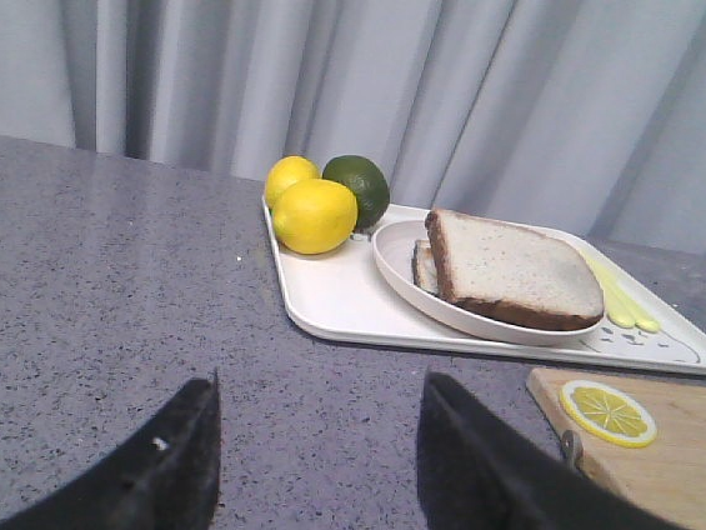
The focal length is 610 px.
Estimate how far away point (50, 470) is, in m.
0.279
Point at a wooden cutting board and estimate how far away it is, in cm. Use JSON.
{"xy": [667, 475], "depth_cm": 34.6}
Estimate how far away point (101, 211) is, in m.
0.525
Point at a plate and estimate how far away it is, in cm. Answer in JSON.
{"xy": [392, 240], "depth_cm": 58.1}
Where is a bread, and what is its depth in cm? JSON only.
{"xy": [504, 271], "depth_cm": 47.8}
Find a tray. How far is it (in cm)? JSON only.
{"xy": [339, 299], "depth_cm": 47.4}
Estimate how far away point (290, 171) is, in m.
0.568
